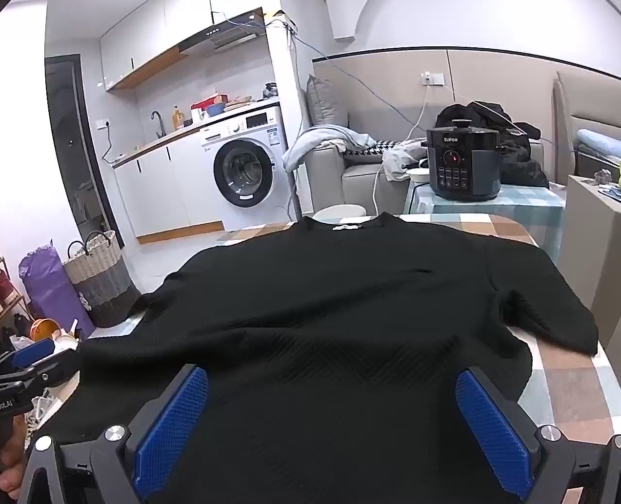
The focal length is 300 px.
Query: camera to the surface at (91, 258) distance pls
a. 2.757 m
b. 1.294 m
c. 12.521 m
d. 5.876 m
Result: b
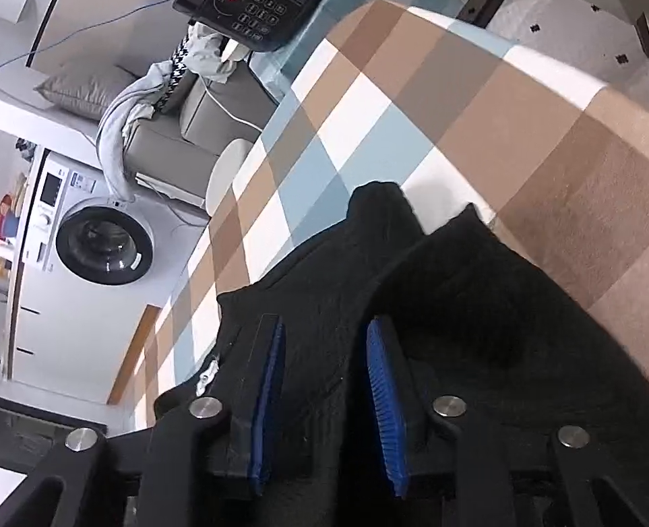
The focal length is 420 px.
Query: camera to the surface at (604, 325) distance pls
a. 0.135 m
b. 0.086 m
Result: a
